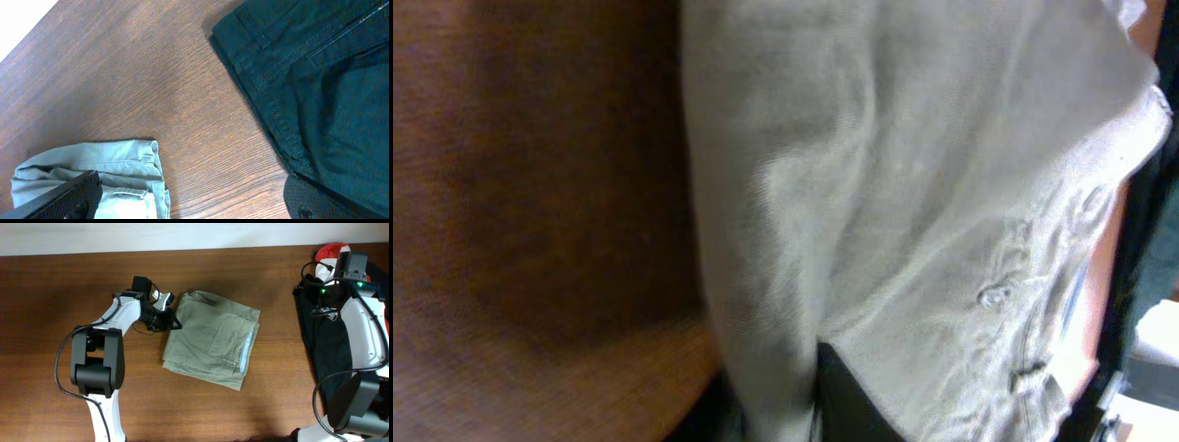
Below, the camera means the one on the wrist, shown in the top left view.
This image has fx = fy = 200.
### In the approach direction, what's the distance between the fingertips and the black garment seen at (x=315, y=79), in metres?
0.129

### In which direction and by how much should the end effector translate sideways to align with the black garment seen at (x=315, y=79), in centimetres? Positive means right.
+12.9

